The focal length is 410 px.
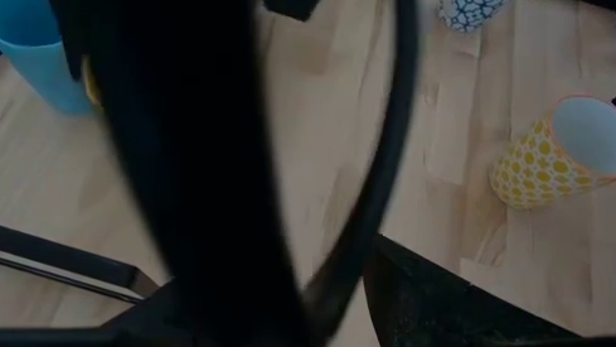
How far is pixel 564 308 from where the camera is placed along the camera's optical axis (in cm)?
41.8

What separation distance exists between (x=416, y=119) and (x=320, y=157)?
0.128 metres

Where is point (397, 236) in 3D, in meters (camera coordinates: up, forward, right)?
(-0.063, 0.416, 0.089)

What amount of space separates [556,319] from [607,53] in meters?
0.391

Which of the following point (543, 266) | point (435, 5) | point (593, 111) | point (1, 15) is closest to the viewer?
point (1, 15)

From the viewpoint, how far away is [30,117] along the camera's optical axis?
1.134 feet

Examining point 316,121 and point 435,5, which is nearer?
point 316,121

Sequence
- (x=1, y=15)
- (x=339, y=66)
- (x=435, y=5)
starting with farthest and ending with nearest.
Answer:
1. (x=435, y=5)
2. (x=339, y=66)
3. (x=1, y=15)

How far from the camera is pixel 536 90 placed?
21.15 inches

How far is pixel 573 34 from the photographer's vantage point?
59.5 centimetres

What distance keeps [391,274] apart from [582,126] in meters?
0.400

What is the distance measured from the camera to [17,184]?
319 millimetres

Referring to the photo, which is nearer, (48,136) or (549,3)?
(48,136)

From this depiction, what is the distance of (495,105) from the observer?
514mm

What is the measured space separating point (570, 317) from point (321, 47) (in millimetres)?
389

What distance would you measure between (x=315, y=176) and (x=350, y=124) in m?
0.078

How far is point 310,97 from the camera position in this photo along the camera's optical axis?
46.7 cm

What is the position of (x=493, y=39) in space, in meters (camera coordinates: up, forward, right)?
(0.176, 0.562, 0.243)

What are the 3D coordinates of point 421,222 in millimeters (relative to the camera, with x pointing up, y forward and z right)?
(-51, 428, 115)

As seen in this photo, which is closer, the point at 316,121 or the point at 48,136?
the point at 48,136

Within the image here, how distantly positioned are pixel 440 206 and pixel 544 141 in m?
0.113

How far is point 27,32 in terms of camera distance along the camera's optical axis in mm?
313

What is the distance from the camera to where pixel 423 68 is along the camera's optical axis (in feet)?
1.697
